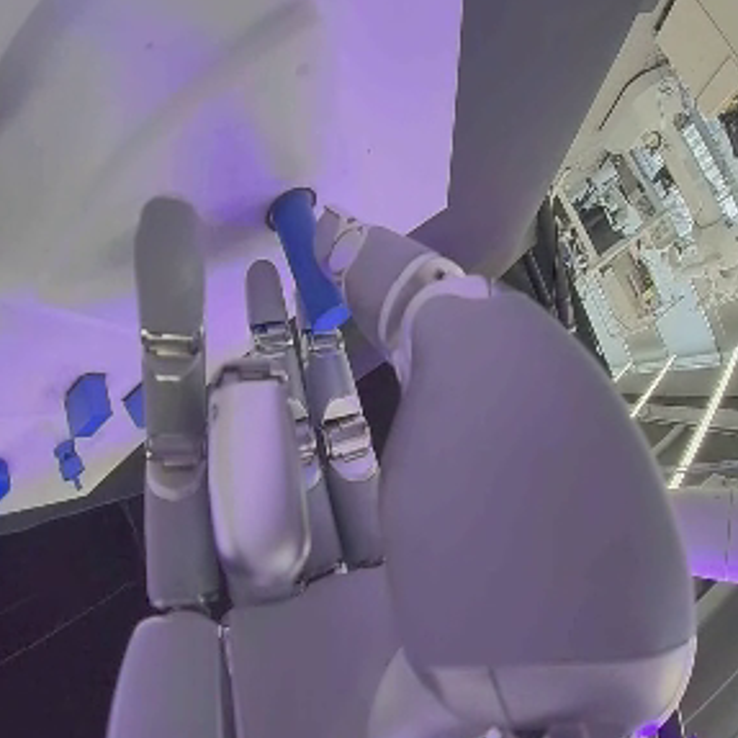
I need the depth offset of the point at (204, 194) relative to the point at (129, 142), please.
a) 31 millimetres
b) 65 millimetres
a

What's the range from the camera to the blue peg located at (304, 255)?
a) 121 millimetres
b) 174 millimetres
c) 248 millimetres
a

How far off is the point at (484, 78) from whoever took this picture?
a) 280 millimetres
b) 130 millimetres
b

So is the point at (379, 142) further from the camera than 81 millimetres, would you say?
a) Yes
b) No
a

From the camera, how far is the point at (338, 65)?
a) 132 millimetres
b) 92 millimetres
b

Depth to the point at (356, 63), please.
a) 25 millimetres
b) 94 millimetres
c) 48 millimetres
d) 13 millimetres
b

